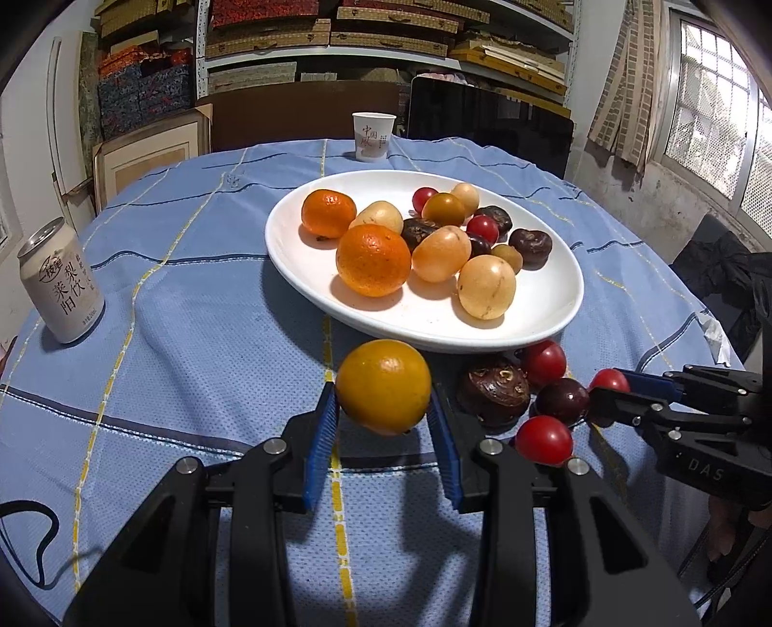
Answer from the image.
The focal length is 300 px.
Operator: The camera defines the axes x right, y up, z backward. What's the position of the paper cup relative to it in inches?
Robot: (-0.5, 11.5, -16.3)
